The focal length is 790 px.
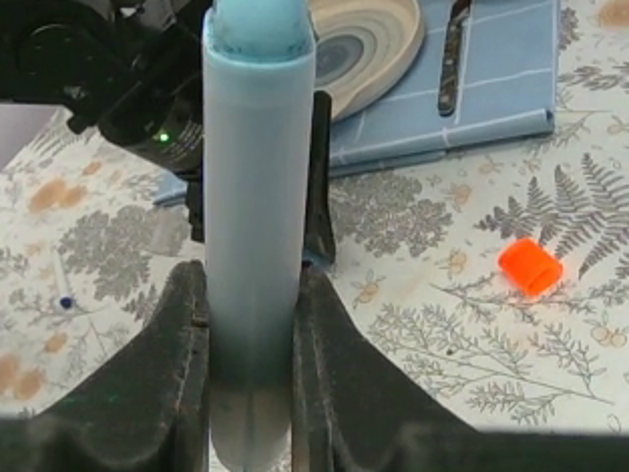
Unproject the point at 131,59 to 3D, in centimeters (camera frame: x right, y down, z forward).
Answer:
(-9.0, -8.7, 38.1)

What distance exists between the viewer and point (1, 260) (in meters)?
0.757

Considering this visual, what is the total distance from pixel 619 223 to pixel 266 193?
0.428 metres

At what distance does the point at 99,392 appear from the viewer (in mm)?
87

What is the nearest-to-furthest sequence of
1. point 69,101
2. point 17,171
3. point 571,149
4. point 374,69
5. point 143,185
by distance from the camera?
point 69,101, point 571,149, point 374,69, point 143,185, point 17,171

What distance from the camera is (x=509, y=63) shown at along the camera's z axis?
62.1 cm

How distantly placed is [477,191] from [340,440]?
1.627 ft

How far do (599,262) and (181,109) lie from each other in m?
0.260

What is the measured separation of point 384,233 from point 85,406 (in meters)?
0.487

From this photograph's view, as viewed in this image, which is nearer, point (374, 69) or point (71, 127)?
point (71, 127)

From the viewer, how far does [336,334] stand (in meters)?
0.108

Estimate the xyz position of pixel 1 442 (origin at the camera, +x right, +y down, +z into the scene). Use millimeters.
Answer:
(-14, 9, 35)

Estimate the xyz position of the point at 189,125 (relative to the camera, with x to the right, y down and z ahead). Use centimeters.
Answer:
(-6.6, -5.9, 41.4)

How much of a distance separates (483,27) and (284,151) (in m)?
0.604

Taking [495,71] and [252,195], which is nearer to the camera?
[252,195]

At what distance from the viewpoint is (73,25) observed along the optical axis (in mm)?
354

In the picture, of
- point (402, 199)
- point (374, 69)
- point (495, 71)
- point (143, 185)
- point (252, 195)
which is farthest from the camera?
point (143, 185)

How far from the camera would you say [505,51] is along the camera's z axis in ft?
2.077

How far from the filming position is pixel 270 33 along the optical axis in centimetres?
9.2

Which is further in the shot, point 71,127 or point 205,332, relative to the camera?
point 71,127

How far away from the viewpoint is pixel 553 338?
1.503 ft

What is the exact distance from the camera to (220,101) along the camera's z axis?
9.8 centimetres
